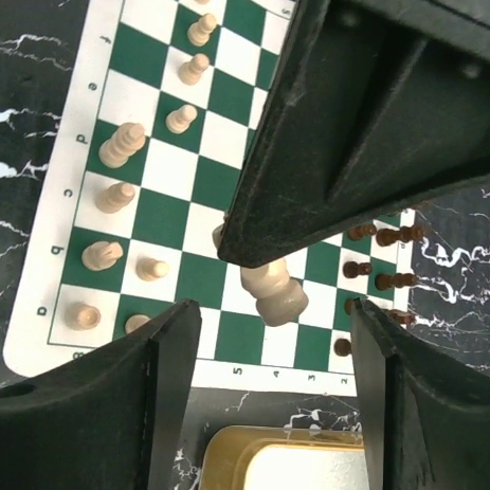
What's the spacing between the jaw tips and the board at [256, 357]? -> Approx. 21.5 centimeters.
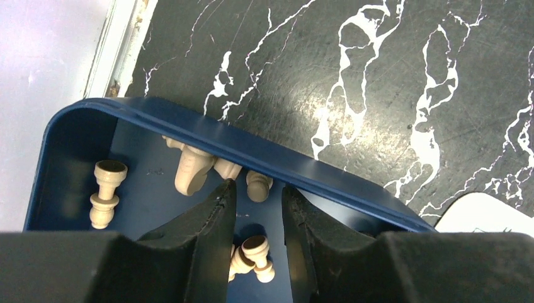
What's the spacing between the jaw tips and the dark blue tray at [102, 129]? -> Approx. 9.0 centimeters.
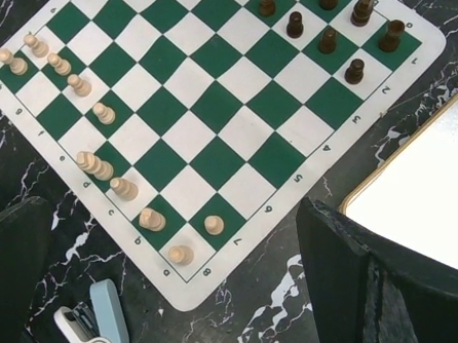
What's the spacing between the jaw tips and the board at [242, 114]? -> Approx. 26.6 centimeters.
